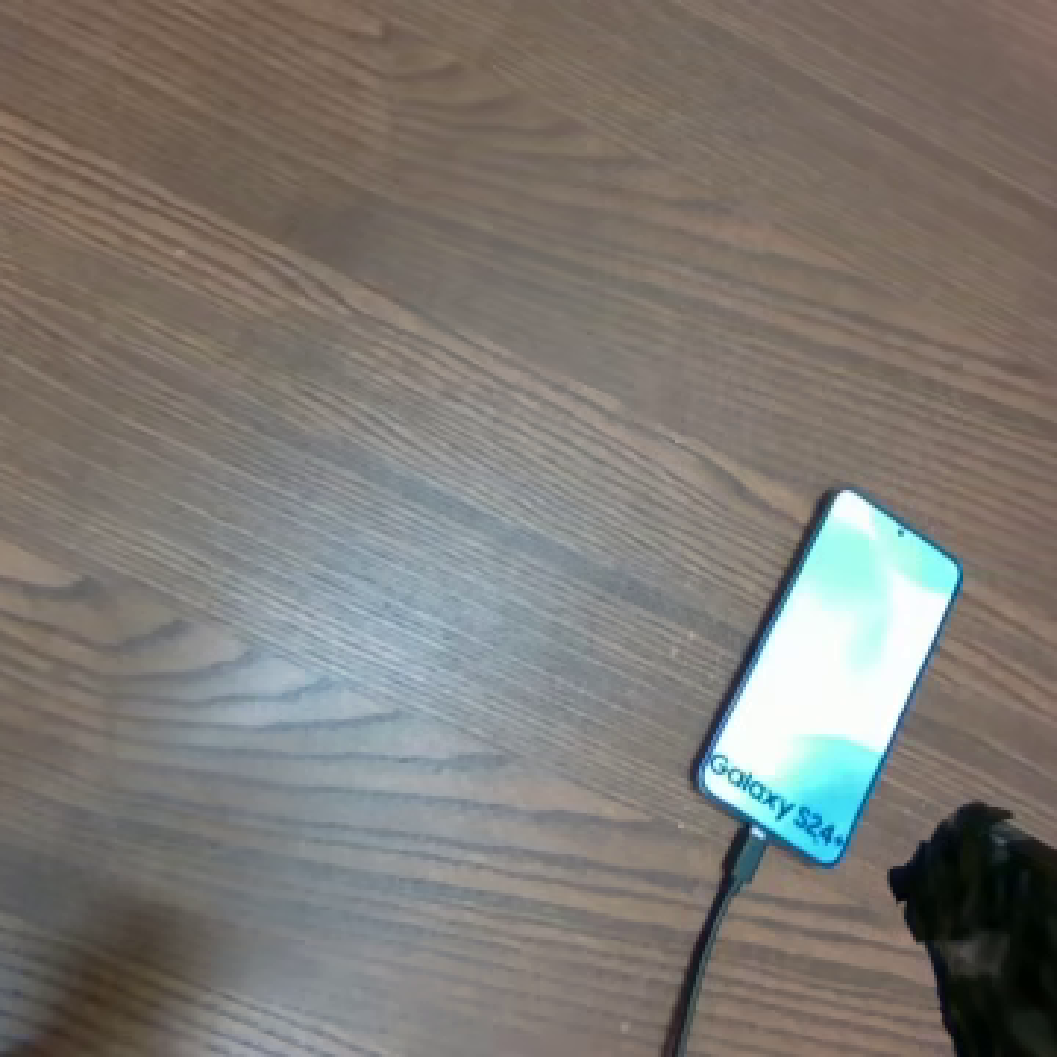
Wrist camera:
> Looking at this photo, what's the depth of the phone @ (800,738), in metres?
0.413 metres
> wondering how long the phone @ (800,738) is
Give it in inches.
6.1 inches
